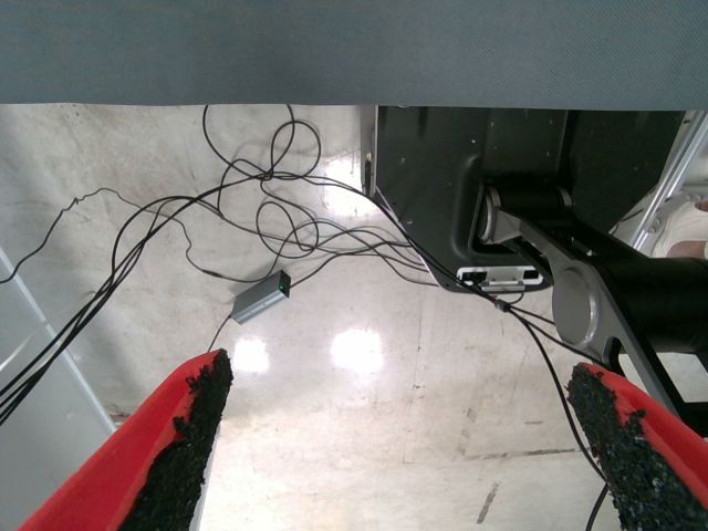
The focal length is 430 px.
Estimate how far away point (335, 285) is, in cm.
149.8
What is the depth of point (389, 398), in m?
1.978
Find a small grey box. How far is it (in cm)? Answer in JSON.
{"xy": [271, 290], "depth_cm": 137.1}
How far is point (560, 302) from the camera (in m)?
0.581
